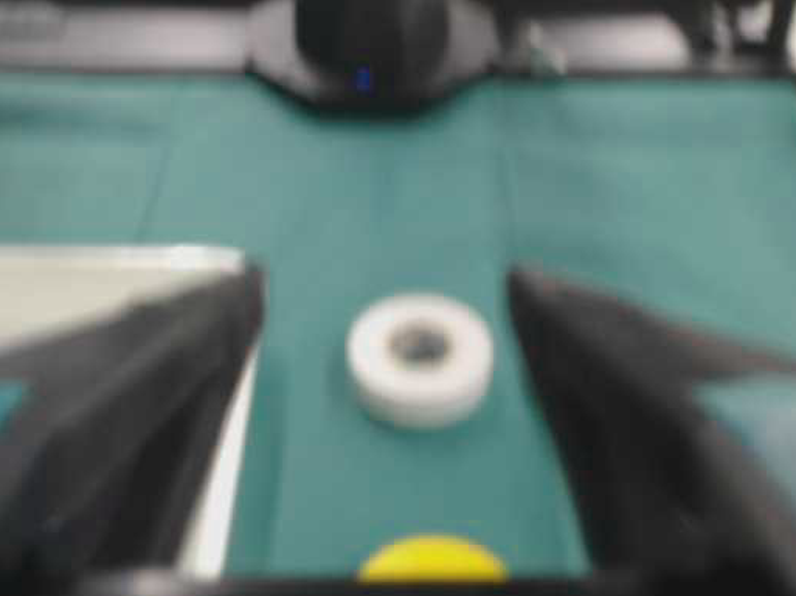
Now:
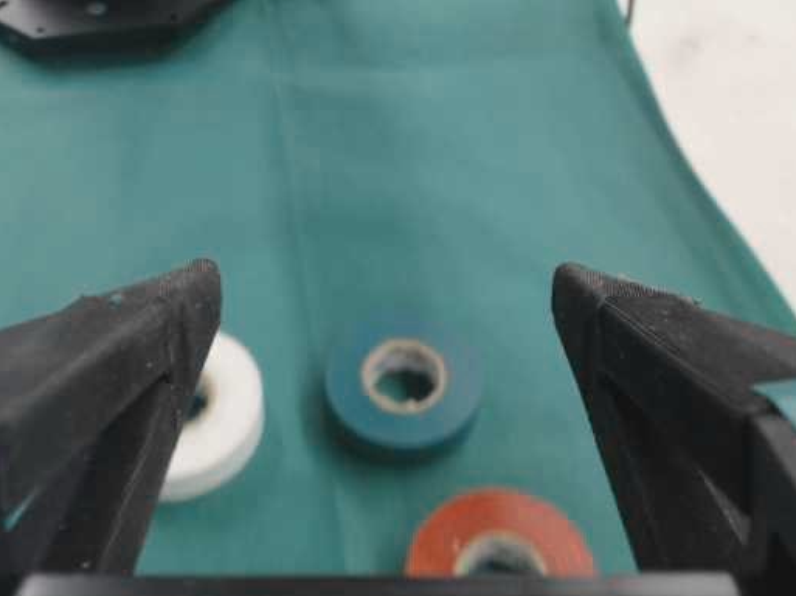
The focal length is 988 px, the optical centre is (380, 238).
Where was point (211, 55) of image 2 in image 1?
[450, 124]
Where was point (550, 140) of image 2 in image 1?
[738, 212]
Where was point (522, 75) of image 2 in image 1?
[716, 162]
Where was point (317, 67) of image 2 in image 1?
[538, 141]
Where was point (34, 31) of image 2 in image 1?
[314, 94]
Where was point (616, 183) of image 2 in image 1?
out of view
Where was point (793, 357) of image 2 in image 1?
on the gripper
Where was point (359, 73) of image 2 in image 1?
[573, 148]
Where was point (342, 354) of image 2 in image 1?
hidden
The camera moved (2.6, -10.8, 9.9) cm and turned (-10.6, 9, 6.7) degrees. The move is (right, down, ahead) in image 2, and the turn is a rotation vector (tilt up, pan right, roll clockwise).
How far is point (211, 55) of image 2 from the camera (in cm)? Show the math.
Same point in image 1: (450, 124)
Lens distortion: small
Corrected for the turn = (450, 124) rotated by (10.6, -9, -6.7) degrees = (269, -66)
Disparity in y = -66 − 55 = -121 px
Pixels from centre = -66 − 238 = -304 px
Depth = (focal length × move down − pixels from centre × move ahead) / disparity = (988 × (-10.8) − (-304) × 9.9) / (-121) = (-10670.4 − (-3009.6)) / (-121) = -7660.8 / (-121) = 63.3 cm
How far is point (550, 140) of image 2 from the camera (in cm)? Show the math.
Same point in image 1: (738, 212)
Lens distortion: small
Corrected for the turn = (738, 212) rotated by (10.6, -9, -6.7) degrees = (561, -1)
Disparity in y = -1 − 140 = -141 px
Pixels from centre = -1 − 238 = -239 px
Depth = (focal length × move down − pixels from centre × move ahead) / disparity = (988 × (-10.8) − (-239) × 9.9) / (-141) = (-10670.4 − (-2366.1)) / (-141) = -8304.3 / (-141) = 58.9 cm
